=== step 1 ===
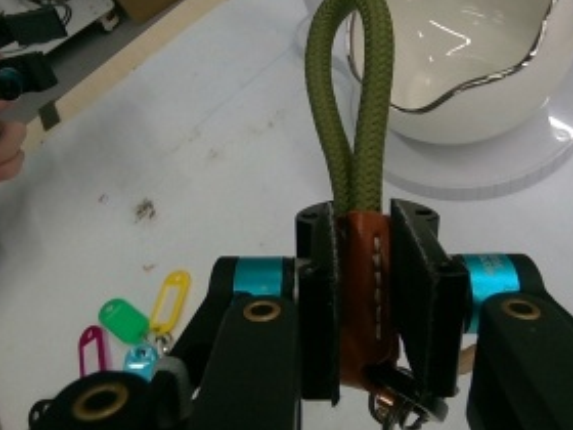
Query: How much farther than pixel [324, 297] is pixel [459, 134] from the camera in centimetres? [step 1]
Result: 17.0 cm
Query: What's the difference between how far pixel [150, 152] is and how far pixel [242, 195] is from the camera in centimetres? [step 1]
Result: 6.3 cm
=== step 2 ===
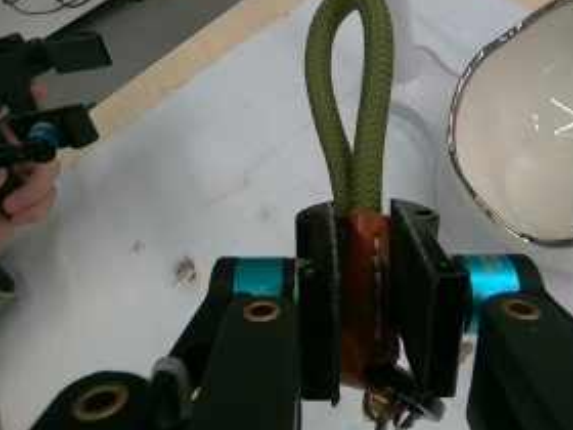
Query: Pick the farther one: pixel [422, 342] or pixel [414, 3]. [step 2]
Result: pixel [414, 3]
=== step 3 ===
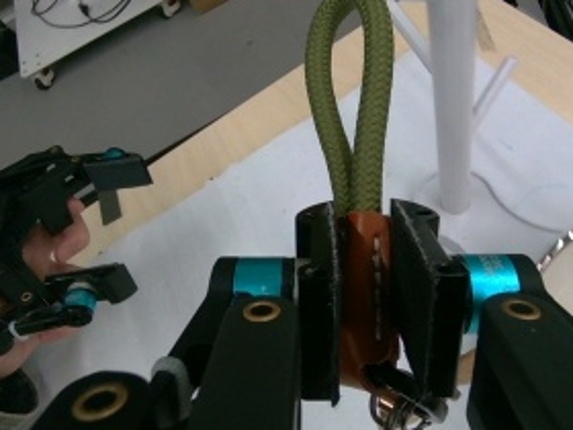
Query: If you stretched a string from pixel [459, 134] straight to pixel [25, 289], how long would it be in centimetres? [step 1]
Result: 36.1 cm
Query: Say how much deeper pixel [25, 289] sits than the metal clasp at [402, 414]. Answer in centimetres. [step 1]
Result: 29.6 cm
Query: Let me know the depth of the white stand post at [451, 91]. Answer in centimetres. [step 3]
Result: 21.5 cm
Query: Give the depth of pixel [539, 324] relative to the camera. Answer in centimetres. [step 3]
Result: 6.2 cm
